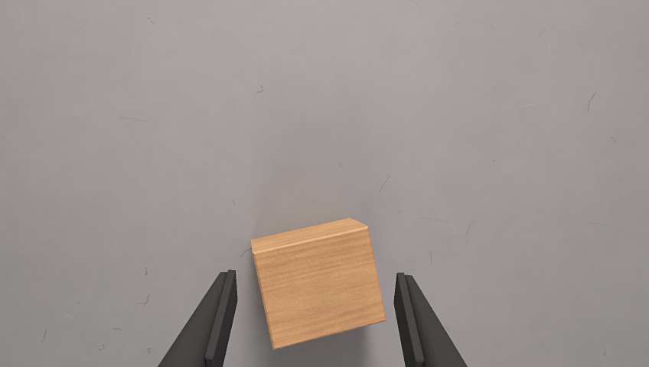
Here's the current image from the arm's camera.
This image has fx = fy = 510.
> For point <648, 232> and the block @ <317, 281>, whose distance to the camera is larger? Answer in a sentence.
Checking point <648, 232> against the block @ <317, 281>, the farther from the camera turns out to be point <648, 232>.
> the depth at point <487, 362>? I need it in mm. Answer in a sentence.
The camera sees point <487, 362> at a depth of 262 millimetres.
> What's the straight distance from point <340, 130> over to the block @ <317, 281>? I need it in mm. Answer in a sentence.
In the real scene, point <340, 130> and the block @ <317, 281> are separated by 77 millimetres, point to point.
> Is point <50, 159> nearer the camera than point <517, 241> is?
Yes.
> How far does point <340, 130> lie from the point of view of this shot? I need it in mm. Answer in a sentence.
In camera coordinates, point <340, 130> has a depth of 246 millimetres.
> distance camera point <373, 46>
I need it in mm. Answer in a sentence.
Point <373, 46> has a depth from the camera of 247 millimetres.
